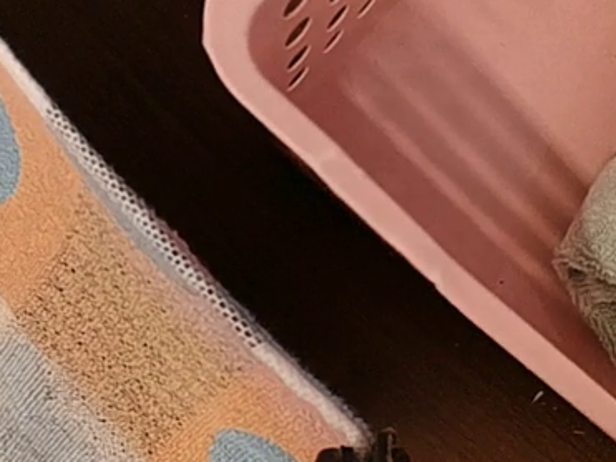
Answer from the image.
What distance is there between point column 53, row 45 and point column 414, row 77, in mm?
119 millimeters

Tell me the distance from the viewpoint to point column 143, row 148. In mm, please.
168 millimeters

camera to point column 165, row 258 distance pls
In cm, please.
15.7 centimeters

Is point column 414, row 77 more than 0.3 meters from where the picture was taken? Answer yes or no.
no

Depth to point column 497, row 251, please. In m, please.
0.173 meters

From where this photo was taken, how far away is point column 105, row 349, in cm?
15.8 centimeters

